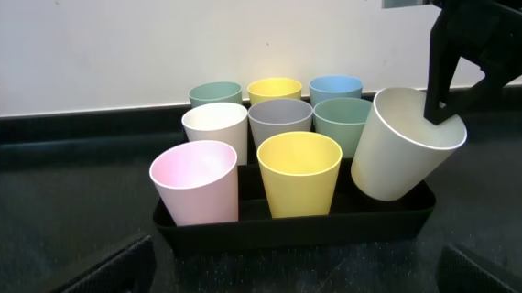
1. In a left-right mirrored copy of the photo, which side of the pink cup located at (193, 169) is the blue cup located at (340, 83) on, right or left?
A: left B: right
A: left
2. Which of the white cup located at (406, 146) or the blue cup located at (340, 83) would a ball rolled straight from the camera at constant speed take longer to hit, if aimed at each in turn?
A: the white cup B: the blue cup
B: the blue cup
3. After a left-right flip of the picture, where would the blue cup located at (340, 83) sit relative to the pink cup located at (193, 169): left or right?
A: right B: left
B: left
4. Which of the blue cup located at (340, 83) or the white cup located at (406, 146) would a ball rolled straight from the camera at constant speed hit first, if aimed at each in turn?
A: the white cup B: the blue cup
A: the white cup
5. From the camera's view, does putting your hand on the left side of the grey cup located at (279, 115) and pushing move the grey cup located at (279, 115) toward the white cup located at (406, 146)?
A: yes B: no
A: yes
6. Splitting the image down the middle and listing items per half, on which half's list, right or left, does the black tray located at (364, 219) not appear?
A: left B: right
A: left
